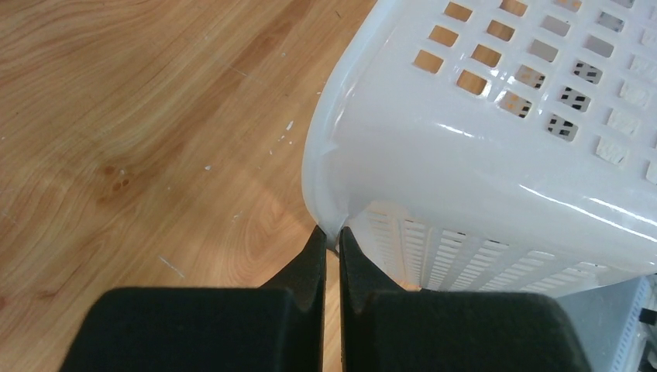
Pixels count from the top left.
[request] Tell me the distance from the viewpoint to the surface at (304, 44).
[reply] ~26.6 centimeters
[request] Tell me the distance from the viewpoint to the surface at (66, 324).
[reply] ~19.6 centimeters
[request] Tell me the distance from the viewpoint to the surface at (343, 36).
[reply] ~28.3 centimeters
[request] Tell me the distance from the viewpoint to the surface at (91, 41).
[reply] ~19.6 centimeters
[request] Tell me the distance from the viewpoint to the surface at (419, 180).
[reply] ~11.4 centimeters
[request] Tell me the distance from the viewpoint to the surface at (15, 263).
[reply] ~18.3 centimeters
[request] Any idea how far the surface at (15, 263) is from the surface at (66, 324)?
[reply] ~4.5 centimeters
